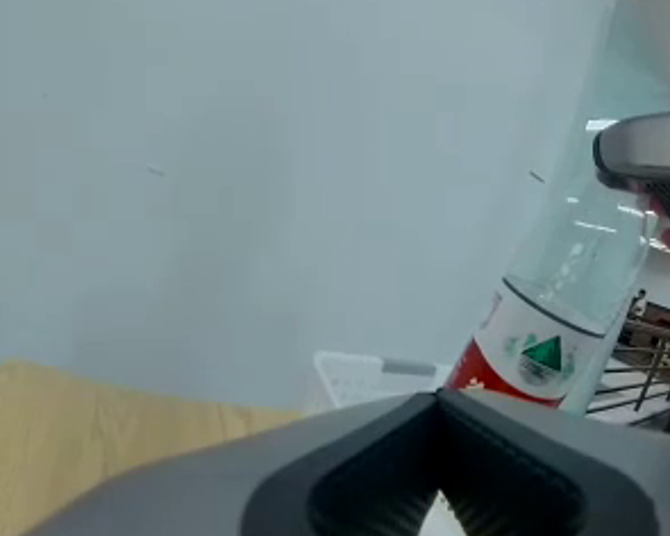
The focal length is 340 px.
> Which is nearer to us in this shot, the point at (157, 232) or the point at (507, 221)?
the point at (157, 232)
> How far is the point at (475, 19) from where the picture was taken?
77 centimetres
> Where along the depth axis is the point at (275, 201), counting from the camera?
80 centimetres
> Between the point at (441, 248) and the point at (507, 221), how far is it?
28 centimetres
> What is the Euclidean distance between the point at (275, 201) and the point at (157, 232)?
27 centimetres
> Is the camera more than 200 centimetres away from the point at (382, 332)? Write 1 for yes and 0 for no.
0
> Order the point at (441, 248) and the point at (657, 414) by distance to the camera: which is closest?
the point at (441, 248)
